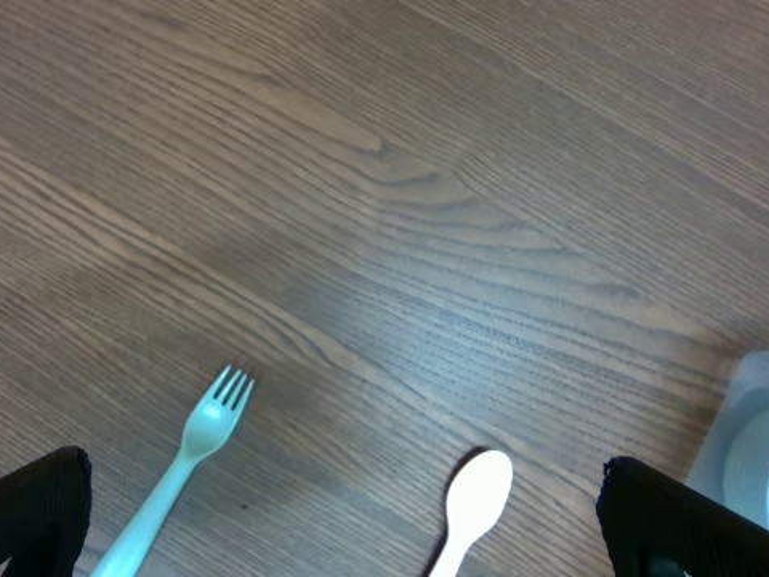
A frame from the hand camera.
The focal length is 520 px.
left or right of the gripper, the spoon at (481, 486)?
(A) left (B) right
(B)
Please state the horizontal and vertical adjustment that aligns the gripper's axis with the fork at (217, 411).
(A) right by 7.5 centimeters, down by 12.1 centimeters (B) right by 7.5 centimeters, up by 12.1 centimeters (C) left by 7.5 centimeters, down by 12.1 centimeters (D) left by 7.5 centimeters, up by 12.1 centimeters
(C)
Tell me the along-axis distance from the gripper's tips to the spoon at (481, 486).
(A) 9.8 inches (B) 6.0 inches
(B)
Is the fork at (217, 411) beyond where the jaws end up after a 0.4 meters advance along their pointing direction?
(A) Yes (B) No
(B)
